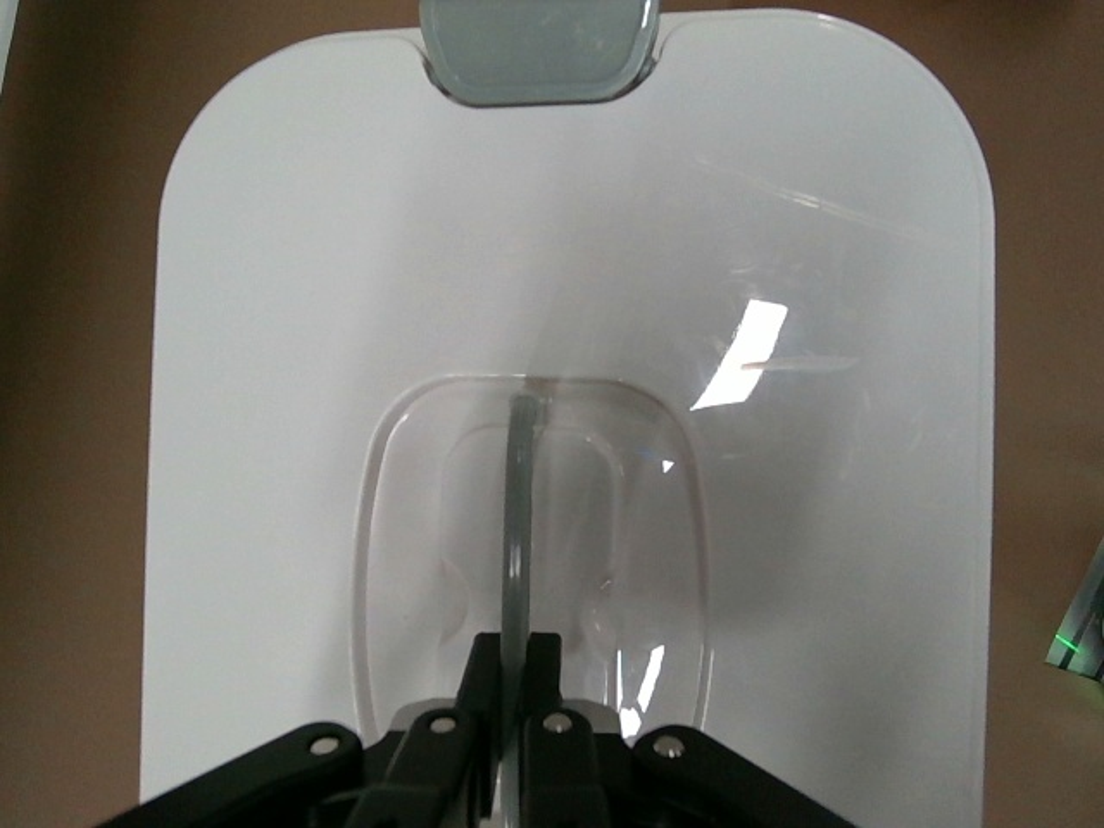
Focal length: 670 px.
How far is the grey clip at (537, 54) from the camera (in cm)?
17.8
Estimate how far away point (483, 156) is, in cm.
18.6
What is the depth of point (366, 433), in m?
0.19
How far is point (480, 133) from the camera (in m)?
0.19
